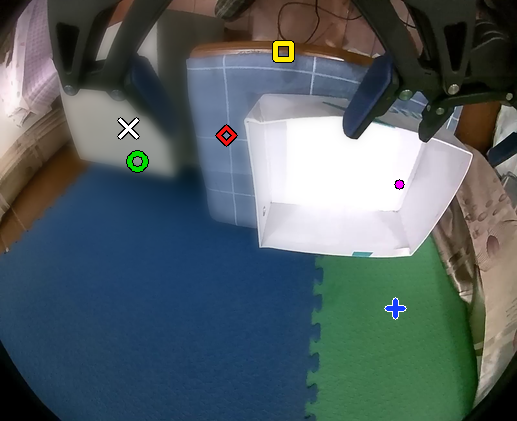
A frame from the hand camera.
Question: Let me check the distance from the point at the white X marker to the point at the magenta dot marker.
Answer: Approximately 61.7 centimetres.

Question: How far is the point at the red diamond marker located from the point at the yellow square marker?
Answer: Roughly 17.2 centimetres.

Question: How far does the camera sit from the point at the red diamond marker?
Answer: I'd say 33.2 centimetres.

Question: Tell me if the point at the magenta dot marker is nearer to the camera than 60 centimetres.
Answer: Yes.

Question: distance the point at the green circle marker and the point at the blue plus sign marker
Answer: roughly 80.2 centimetres

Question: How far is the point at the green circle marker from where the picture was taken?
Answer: 46.0 centimetres or so.

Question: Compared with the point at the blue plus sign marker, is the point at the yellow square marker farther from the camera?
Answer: No.

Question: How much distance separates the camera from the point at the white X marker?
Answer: 39.4 centimetres or so.

